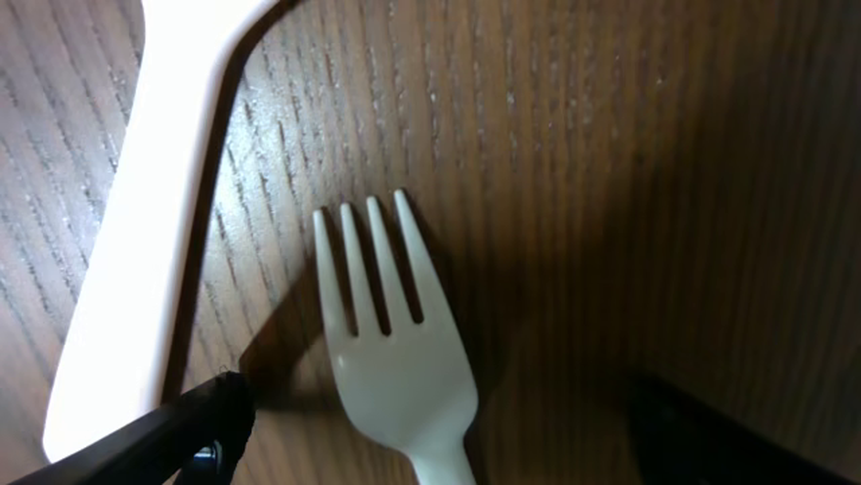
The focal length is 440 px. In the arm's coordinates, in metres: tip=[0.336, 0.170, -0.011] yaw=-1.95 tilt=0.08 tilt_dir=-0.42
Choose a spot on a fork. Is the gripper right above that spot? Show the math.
Fork: pixel (405, 381)
Where the gripper would land: (429, 398)
Gap right in the image ≈ -0.005 m
Gap up in the image ≈ 0.008 m
Image right, in the arm's axes = (cos(yaw), sin(yaw)) = (cos(-1.95), sin(-1.95)) = (-0.370, -0.929)
Image up, in the arm's axes = (-sin(yaw), cos(yaw)) = (0.929, -0.370)
Move = gap right · image right + gap up · image up = -0.005 · (-0.370, -0.929) + 0.008 · (0.929, -0.370) = (0.009, 0.002) m
Goal = tip + move = (0.336, 0.170) + (0.009, 0.002) = (0.345, 0.172) m
Length of the move = √(0.009² + 0.002²) = 0.009 m
Lined up (within 0.02 m)? 0.009 < 0.02, so yes
